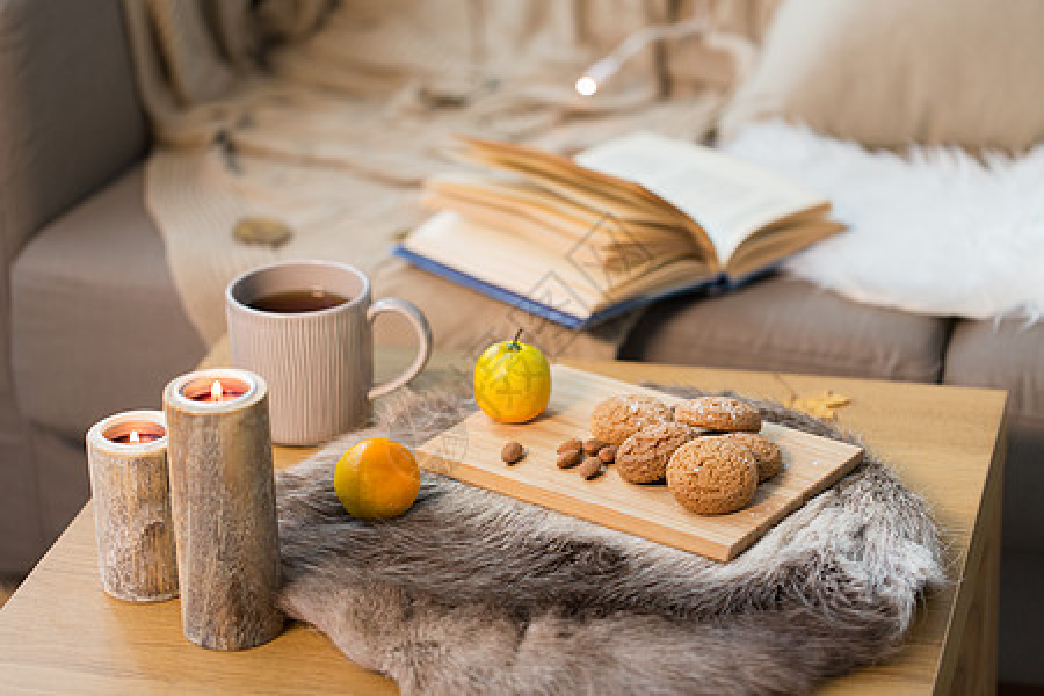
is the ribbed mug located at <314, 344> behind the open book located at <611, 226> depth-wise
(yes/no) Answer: no
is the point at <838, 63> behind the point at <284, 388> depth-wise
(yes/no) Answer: yes
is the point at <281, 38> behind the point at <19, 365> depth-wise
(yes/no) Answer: yes
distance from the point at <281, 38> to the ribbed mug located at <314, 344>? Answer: 0.8 meters
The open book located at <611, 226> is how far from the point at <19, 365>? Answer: 0.5 meters
